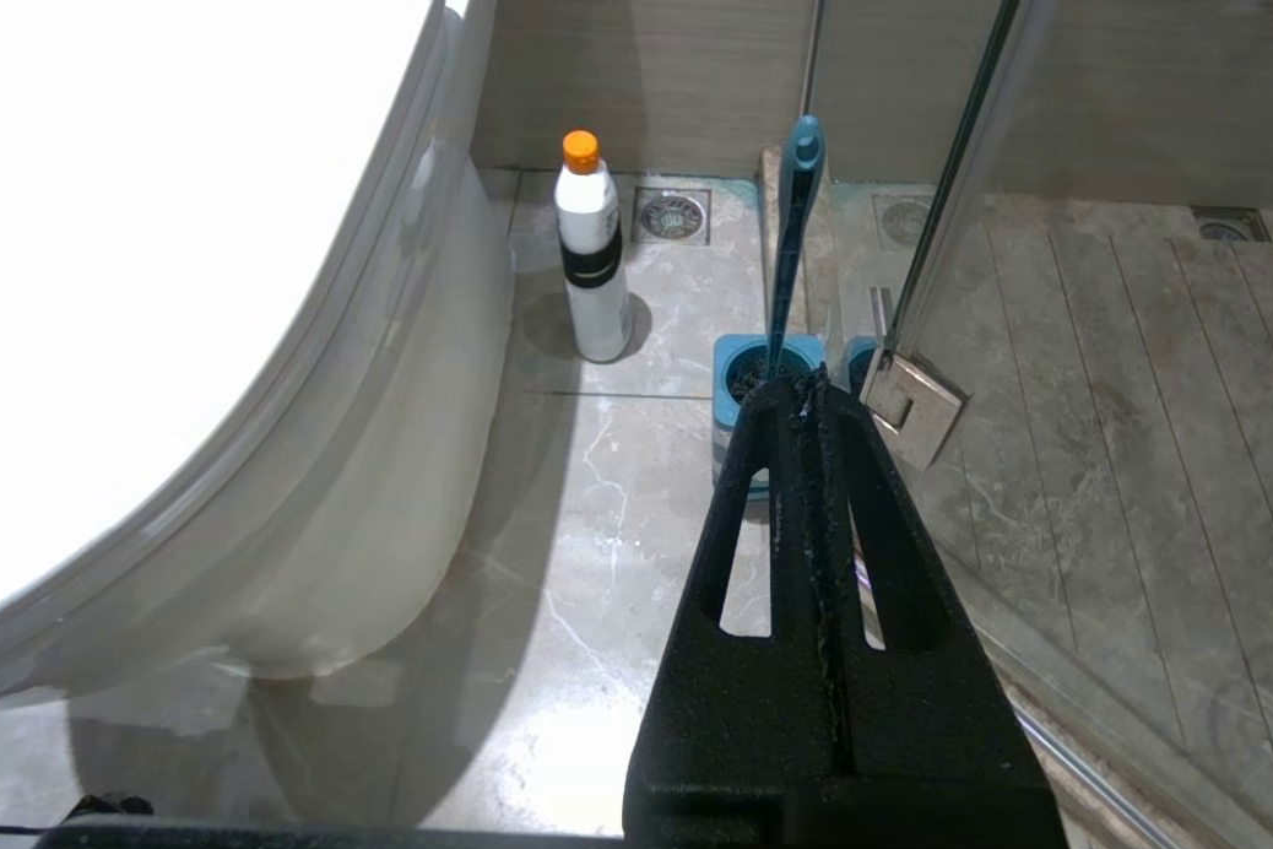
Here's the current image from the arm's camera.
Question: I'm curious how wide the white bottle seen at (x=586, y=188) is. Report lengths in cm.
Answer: 5.6 centimeters

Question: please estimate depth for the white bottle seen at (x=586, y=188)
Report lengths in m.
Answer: 0.675 meters

